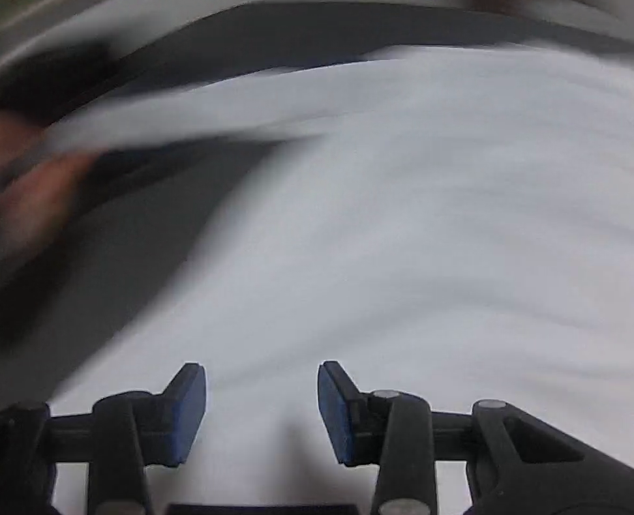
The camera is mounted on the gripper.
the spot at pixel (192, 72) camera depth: 0.615 metres
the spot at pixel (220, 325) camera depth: 0.297 metres
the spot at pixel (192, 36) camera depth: 0.745 metres
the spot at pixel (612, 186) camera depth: 0.331 metres
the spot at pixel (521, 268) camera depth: 0.292 metres
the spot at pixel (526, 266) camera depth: 0.292 metres
